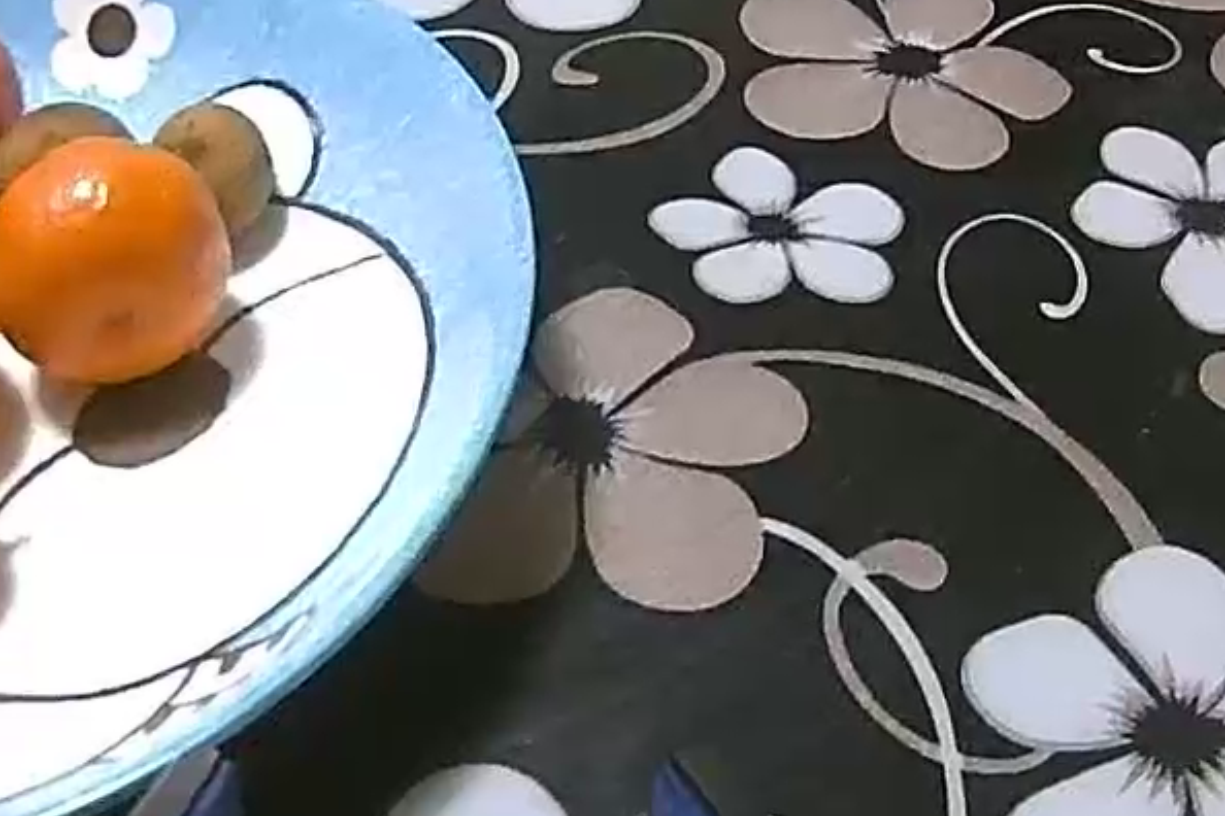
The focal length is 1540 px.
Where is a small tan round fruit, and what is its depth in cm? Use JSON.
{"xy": [209, 139], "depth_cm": 25.6}
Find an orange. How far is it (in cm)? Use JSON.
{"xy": [106, 242], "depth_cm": 22.6}
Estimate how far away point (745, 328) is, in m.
0.258
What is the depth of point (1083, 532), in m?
0.225
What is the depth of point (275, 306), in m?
0.255
